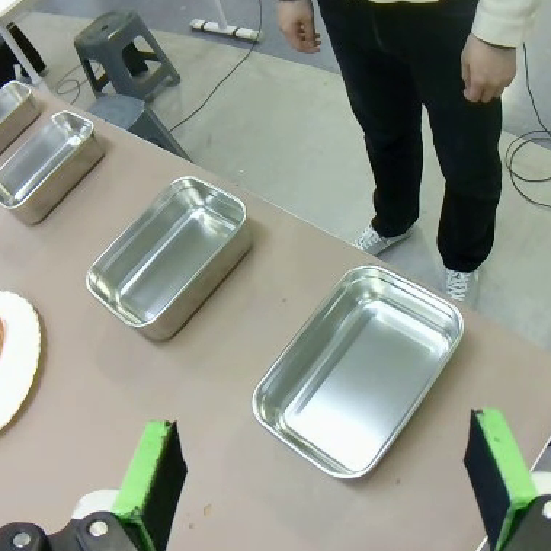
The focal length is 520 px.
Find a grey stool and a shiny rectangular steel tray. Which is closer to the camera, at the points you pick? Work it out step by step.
Grey stool: pixel (108, 41), depth ≈ 193.5 cm
Shiny rectangular steel tray: pixel (349, 381), depth ≈ 50.5 cm
Depths: 50.5 < 193.5
Closer: shiny rectangular steel tray
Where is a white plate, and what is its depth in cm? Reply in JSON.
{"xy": [13, 375], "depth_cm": 58.3}
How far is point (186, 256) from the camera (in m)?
0.627
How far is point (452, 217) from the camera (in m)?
1.288
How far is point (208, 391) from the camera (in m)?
0.530
